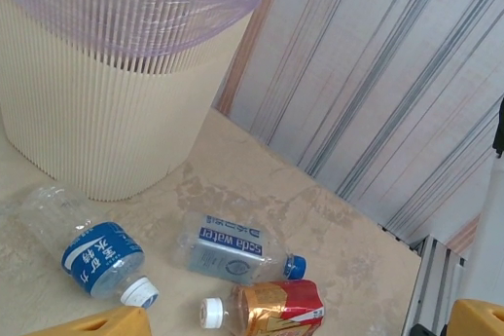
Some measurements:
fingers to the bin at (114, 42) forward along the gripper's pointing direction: 0.256 m
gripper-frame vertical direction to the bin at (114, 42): up
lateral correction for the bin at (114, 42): left
